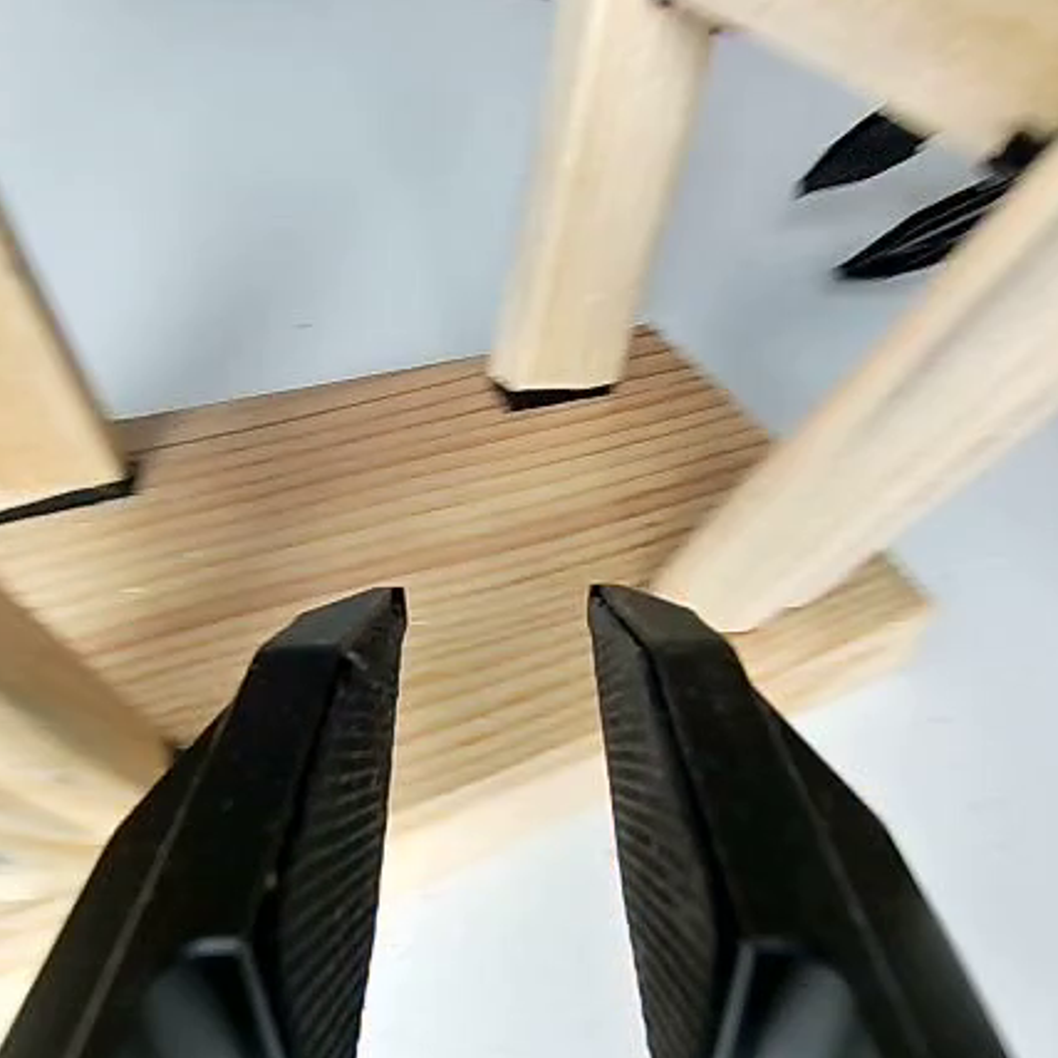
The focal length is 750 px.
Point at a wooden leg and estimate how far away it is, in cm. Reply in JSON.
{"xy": [630, 60], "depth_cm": 16.6}
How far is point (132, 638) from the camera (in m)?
0.167
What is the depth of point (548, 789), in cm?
15.5
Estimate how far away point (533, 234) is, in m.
0.196
